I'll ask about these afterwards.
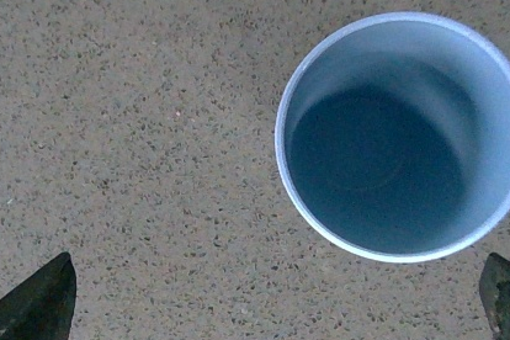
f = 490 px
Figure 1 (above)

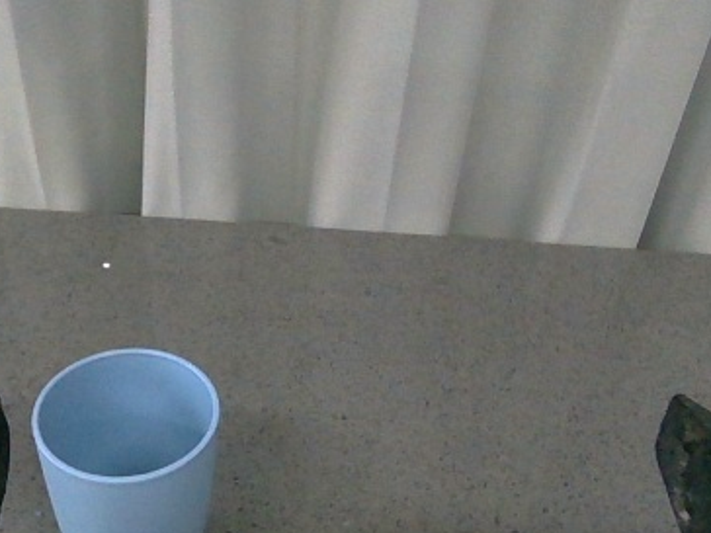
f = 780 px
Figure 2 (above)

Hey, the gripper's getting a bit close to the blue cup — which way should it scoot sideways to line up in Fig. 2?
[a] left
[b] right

[a] left

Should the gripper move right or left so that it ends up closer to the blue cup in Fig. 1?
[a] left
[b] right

[b] right

